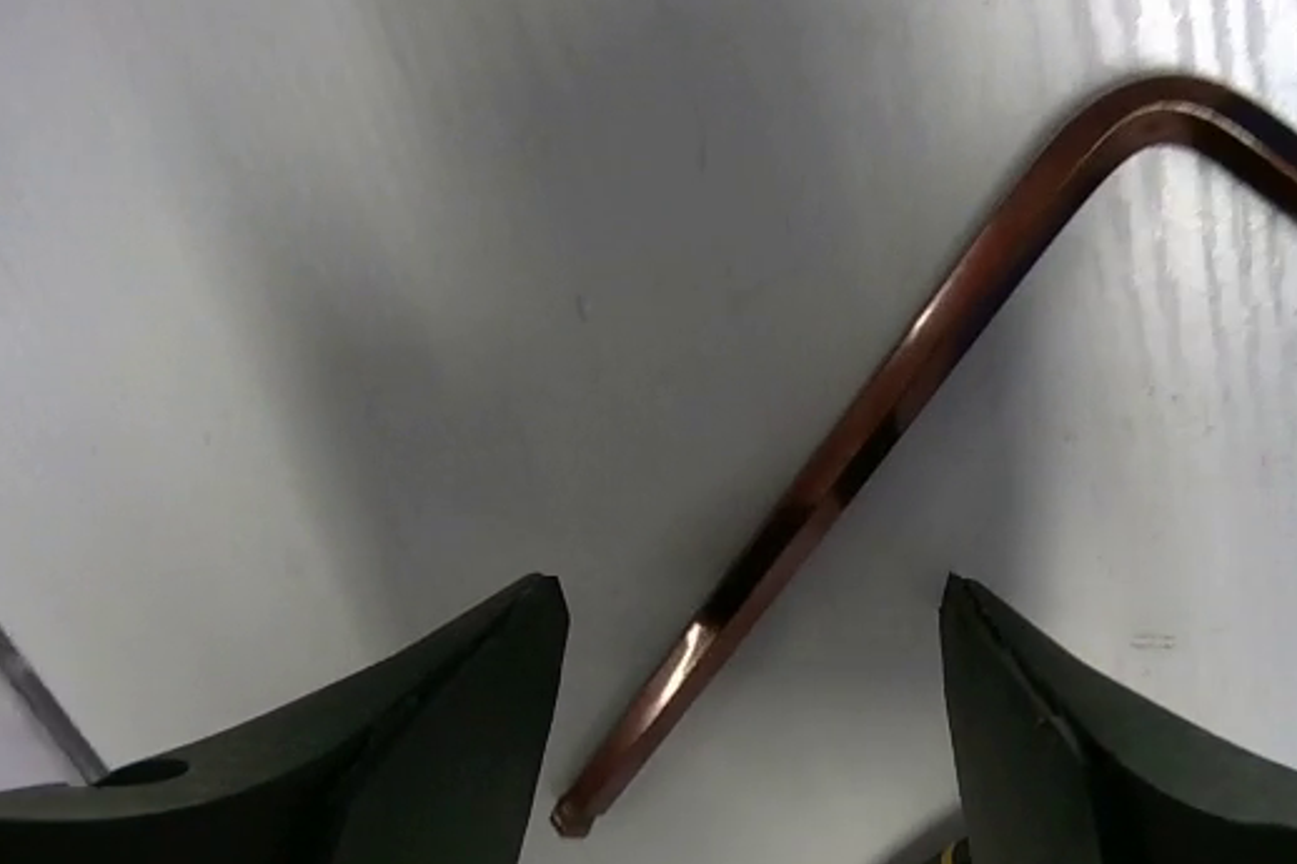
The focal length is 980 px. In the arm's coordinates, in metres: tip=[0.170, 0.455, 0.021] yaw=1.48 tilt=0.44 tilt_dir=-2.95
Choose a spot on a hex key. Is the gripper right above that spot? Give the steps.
Hex key: at (1155, 111)
Spot straight below the gripper: (753, 589)
Gap right in the image: about 0.049 m
Gap up in the image: about 0.071 m
Image right, in the arm's axes = (cos(yaw), sin(yaw)) = (cos(1.48), sin(1.48)) = (0.091, 0.996)
Image up, in the arm's axes = (-sin(yaw), cos(yaw)) = (-0.996, 0.091)
Move = gap right * image right + gap up * image up = 0.049 * (0.091, 0.996) + 0.071 * (-0.996, 0.091) = (-0.066, 0.055) m
Target = tip + move = (0.170, 0.455) + (-0.066, 0.055) = (0.104, 0.510) m
Length of the move = sqrt((-0.066)^2 + 0.055^2) = 0.086 m
Lined up (within 0.02 m)? 0.086 >= 0.02, so no
